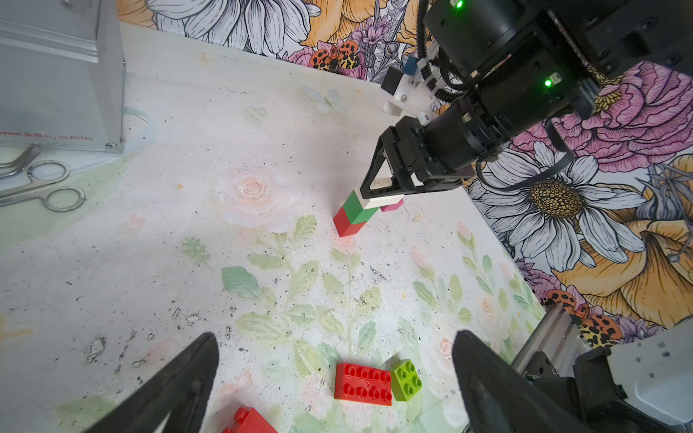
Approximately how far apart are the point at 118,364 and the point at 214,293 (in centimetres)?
8.5

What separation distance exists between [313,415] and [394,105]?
13.24 inches

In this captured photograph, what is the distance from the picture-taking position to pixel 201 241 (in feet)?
0.923

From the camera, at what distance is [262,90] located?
18.56 inches

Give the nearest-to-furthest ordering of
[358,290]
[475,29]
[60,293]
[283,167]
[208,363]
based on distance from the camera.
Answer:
[208,363] → [475,29] → [60,293] → [358,290] → [283,167]

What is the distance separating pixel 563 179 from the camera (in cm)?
56.8

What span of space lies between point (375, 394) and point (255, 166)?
320 millimetres

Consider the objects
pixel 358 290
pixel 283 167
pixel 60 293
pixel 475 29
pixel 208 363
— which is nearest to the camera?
pixel 208 363

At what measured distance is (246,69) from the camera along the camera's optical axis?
48.4 cm

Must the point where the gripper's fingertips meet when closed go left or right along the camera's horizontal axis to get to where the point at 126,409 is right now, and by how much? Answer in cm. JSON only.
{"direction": "left", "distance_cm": 5.2}

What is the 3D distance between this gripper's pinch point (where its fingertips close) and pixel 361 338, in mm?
245

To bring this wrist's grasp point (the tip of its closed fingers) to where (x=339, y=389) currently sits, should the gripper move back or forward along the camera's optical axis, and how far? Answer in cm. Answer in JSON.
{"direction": "forward", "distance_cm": 16.7}

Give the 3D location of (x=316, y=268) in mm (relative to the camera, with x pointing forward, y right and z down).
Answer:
(334, -31, 76)

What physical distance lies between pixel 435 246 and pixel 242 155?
0.383 metres

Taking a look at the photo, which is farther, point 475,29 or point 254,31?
point 254,31

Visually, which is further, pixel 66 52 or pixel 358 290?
pixel 358 290

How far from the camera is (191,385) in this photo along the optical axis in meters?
0.077

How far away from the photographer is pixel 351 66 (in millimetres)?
692

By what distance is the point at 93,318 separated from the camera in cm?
20.9

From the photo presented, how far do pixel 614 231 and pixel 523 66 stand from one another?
572mm

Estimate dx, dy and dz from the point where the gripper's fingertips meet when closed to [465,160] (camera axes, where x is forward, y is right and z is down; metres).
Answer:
(0.143, 0.124, -0.095)

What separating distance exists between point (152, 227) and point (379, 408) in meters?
0.320

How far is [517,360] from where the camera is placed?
0.427m

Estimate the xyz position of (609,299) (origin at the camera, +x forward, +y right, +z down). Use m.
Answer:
(0.536, 0.596, 0.186)

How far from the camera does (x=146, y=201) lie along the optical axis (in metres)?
0.276

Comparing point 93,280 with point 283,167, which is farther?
point 283,167

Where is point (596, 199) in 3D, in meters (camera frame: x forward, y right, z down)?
(0.530, 0.563, -0.019)
